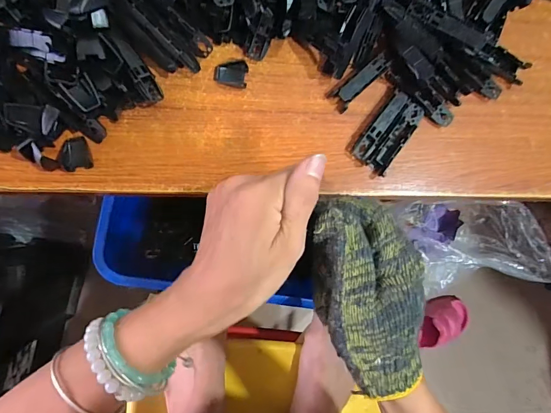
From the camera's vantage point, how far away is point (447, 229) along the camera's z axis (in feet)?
2.731

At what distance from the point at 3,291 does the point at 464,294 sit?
1010 mm

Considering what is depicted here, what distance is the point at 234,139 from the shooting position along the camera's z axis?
27.4 centimetres

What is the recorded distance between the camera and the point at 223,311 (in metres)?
0.206

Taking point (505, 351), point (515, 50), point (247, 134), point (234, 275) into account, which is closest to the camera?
point (234, 275)

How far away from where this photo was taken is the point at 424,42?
0.899 feet

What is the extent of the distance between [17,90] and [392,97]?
0.269 metres

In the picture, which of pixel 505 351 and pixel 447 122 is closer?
pixel 447 122

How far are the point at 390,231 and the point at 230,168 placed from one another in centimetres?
12.6

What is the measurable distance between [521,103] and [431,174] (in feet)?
0.339

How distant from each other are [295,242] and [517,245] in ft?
2.354

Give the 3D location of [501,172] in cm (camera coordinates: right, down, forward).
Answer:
(18.7, -2.8, 29.7)

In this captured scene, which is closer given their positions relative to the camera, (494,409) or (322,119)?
(322,119)

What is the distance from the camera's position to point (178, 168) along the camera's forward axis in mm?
266

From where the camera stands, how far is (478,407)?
1040 millimetres

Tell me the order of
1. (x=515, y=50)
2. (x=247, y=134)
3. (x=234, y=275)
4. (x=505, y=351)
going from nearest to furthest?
(x=234, y=275) → (x=247, y=134) → (x=515, y=50) → (x=505, y=351)

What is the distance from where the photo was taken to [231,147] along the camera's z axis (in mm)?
273

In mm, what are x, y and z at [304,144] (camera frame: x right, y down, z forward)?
(22, -49, 280)

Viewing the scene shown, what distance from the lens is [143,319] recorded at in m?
0.222

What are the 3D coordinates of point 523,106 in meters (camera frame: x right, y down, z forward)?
(0.211, -0.085, 0.305)

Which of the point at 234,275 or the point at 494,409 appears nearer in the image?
the point at 234,275

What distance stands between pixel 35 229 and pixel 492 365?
1179mm

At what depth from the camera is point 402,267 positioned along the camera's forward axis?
0.207 metres
